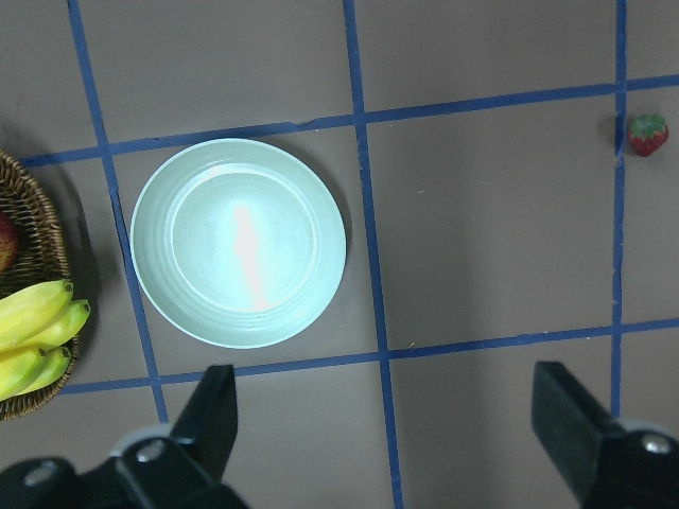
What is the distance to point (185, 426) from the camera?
11.1 centimetres

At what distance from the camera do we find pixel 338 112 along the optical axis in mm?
452

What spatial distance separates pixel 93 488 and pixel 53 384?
0.455m

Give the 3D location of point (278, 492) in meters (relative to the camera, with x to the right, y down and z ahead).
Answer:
(-0.077, 0.265, 0.548)

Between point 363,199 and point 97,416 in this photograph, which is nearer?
point 363,199

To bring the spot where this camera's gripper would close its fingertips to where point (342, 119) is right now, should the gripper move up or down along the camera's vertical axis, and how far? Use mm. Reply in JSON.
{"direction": "up", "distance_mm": 161}

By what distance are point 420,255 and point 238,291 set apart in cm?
18.1

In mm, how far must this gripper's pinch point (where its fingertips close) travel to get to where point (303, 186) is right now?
316

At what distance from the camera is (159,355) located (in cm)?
50.8

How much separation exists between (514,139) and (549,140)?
33mm

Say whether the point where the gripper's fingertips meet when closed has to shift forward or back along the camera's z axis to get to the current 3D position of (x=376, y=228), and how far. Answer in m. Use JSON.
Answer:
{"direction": "forward", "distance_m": 0.319}

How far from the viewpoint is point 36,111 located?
1.478ft

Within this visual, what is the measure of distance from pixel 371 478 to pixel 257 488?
0.416 ft

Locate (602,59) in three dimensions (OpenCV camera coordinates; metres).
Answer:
(0.228, -0.173, 0.443)

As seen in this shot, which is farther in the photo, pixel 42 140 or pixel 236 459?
pixel 236 459

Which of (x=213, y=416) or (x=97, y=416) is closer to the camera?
(x=213, y=416)

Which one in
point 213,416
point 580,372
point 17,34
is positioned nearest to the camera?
point 213,416

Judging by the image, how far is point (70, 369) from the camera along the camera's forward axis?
0.470m

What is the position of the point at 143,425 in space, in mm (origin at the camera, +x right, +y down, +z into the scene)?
(-217, 184, 527)

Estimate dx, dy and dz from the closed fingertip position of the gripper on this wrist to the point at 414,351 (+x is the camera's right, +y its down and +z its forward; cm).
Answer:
(5.7, 6.2, 34.9)

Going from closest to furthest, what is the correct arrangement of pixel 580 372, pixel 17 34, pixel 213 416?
pixel 213 416
pixel 17 34
pixel 580 372

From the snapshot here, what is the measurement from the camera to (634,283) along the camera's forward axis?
49.3cm

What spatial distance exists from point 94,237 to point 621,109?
50.9cm

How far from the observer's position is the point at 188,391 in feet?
1.700

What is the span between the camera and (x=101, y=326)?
19.69 inches

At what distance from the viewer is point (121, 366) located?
1.676 ft

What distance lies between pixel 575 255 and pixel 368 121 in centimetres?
24.0
